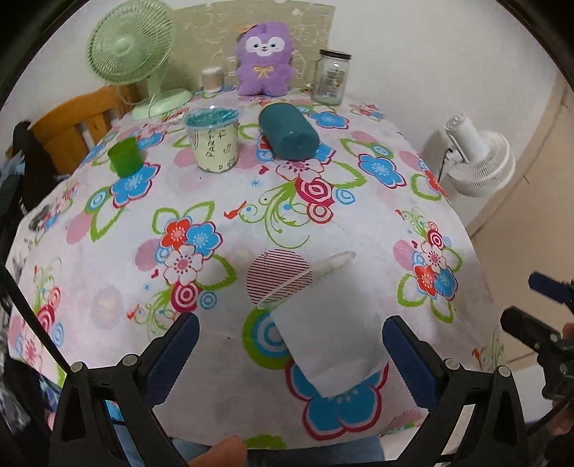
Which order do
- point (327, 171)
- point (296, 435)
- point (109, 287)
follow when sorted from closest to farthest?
point (296, 435), point (109, 287), point (327, 171)

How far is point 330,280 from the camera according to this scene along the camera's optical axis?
0.652 feet

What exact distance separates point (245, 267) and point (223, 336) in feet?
0.218

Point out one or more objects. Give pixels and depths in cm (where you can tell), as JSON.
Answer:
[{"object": "green fan", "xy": [133, 47]}, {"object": "flowered tablecloth", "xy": [251, 216], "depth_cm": 23.1}, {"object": "glass jar", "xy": [331, 77]}, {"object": "purple plush", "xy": [264, 59]}, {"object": "white translucent cup", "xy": [328, 329], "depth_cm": 17.4}, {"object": "lidded tub", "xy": [214, 142], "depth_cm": 22.6}]

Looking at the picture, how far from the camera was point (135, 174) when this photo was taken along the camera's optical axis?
263 mm

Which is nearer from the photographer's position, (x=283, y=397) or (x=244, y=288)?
(x=283, y=397)

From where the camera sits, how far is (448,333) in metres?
0.174

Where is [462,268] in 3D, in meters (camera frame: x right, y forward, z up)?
(0.225, 0.220, -0.022)

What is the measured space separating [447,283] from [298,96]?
1.742 feet

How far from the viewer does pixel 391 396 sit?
0.142 meters

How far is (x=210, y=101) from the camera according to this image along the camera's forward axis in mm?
423

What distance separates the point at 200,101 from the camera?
1.386 ft

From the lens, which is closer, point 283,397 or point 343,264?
point 283,397

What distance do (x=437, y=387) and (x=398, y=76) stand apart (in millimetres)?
765

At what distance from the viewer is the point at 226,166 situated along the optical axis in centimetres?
26.2

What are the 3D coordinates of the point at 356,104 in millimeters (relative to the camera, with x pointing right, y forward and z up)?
(181, 480, 395)

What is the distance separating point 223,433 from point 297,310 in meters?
0.122

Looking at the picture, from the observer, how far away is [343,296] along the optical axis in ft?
0.629
